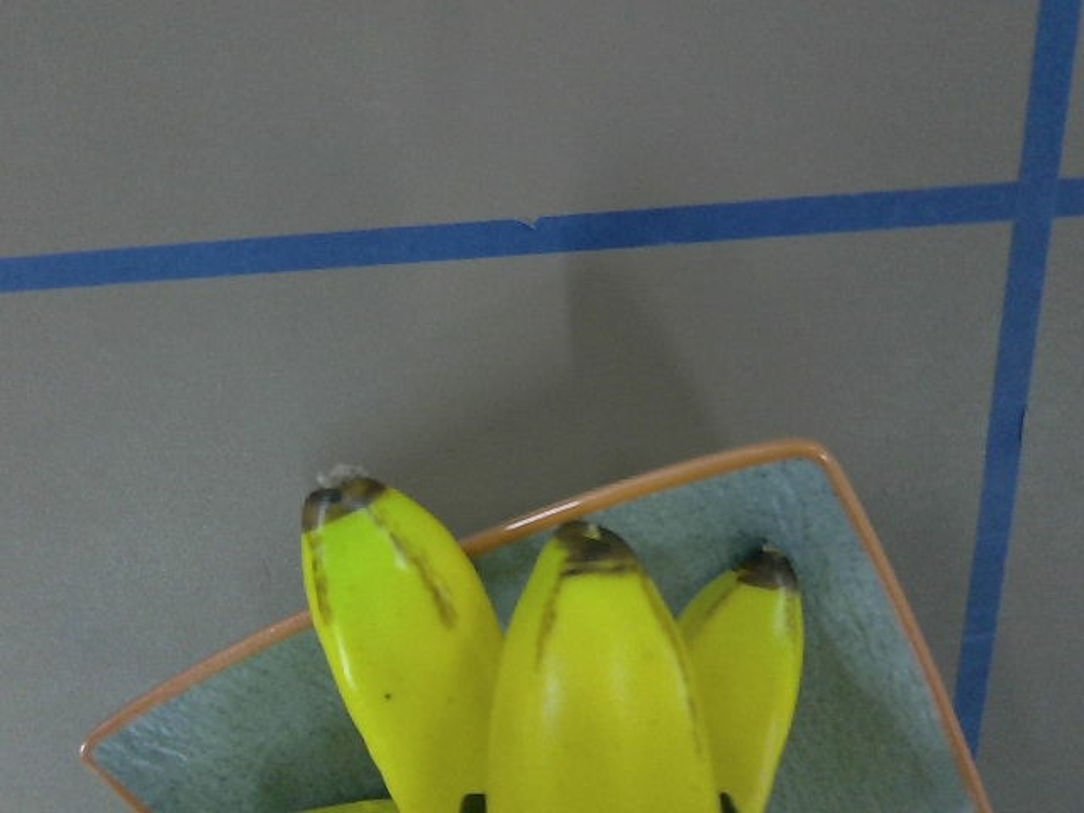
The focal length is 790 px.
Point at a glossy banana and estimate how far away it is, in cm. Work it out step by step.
Pixel: (403, 619)
Edge pixels: (331, 670), (492, 608)
Size in pixels = sqrt((492 - 331)^2 + (670 - 608)^2) = 173 px
Physical size ≈ 3.6 cm
Depth = focal length * physical size / size in pixels = 790 * 3.6 / 173 = 16.4 cm
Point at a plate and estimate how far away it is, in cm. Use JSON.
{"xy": [246, 732], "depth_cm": 21.8}
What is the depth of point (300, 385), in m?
0.239
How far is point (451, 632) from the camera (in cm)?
16.3
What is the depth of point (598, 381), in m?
0.233
